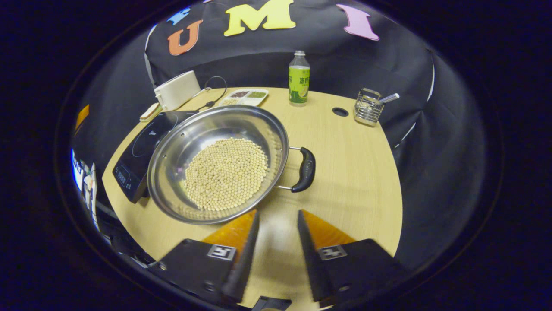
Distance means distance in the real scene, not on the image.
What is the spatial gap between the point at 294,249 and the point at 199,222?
0.145 meters

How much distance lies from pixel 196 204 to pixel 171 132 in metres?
0.194

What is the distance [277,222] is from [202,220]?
11.5 centimetres

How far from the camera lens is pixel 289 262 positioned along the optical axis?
0.153 metres

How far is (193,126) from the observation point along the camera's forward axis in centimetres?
28.1

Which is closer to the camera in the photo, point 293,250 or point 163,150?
point 293,250

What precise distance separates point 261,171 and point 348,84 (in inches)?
24.17

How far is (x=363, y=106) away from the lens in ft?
1.078

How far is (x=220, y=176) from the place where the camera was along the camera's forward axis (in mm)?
256

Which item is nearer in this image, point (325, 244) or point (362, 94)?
point (325, 244)

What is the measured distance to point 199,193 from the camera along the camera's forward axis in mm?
228

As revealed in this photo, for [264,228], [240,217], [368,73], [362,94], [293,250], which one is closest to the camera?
[240,217]

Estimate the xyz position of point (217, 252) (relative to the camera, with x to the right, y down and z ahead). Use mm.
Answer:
(-35, 63, 59)

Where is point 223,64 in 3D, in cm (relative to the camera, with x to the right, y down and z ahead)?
(-27.7, -55.4, 52.1)

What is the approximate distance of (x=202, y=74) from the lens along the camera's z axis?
575 mm

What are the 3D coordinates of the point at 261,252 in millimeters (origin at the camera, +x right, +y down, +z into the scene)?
(-24, 161, 166)

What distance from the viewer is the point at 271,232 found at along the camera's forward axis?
18.9cm

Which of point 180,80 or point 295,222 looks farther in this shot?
point 180,80

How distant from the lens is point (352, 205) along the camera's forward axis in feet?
0.684

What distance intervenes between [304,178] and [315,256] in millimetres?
115

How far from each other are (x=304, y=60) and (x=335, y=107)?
210mm

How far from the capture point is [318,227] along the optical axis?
10.2cm

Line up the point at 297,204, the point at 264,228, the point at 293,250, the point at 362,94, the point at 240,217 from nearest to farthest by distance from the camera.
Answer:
the point at 240,217 → the point at 293,250 → the point at 264,228 → the point at 297,204 → the point at 362,94
